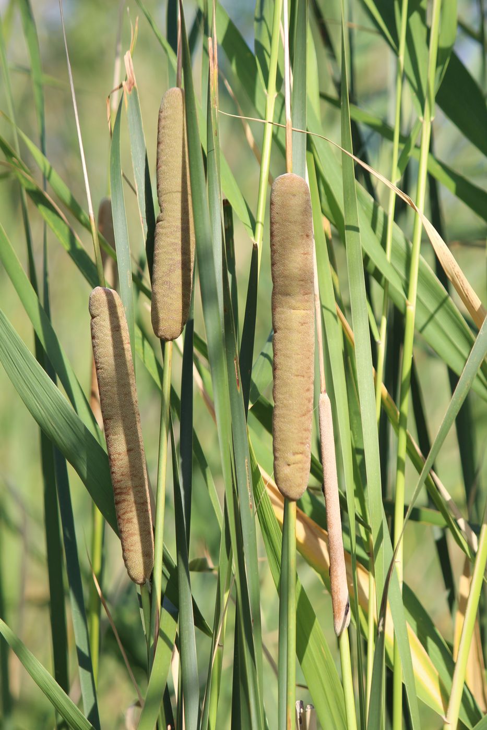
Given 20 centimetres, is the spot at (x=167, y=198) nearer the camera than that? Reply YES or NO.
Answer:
NO
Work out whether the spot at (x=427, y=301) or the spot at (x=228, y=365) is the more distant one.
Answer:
spot at (x=427, y=301)
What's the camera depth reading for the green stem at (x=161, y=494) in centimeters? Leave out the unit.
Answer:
43.5
